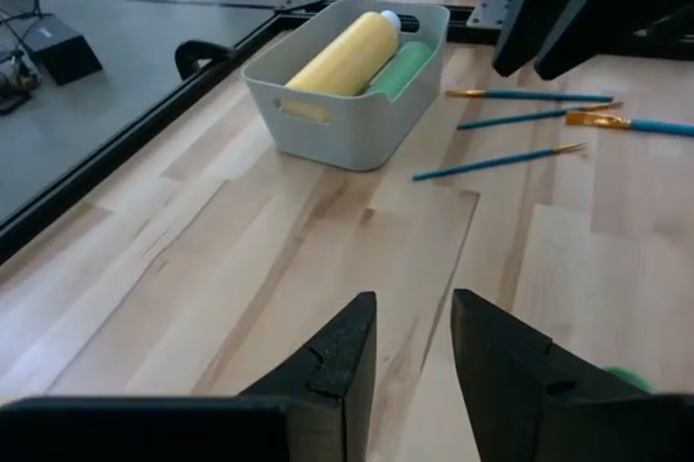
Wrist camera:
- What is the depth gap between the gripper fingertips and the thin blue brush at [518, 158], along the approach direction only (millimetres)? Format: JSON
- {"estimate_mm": 284}
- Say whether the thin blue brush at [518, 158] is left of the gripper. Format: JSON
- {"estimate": false}
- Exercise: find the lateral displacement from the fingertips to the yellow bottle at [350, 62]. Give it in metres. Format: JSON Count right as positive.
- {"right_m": -0.034}
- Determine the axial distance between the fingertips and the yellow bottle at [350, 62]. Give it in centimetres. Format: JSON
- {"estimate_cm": 31.4}
